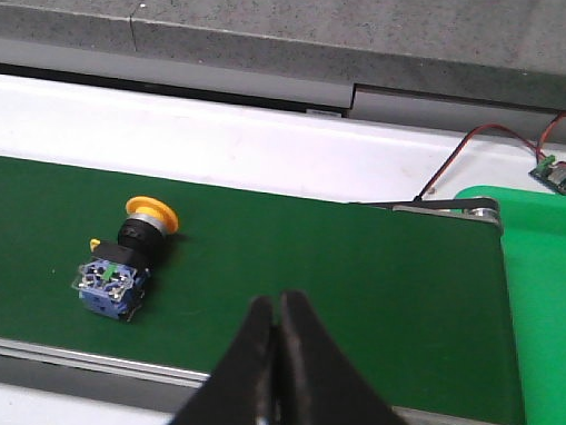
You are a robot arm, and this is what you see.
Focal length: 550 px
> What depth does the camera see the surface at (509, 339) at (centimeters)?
About 34.5 centimeters
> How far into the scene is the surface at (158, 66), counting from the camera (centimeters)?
About 56.5 centimeters
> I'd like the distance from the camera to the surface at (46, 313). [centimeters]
About 34.3 centimeters
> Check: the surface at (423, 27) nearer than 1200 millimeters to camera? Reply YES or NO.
YES
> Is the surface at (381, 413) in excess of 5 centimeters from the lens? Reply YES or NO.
YES
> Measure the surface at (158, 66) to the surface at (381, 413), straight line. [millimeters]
About 543 millimeters
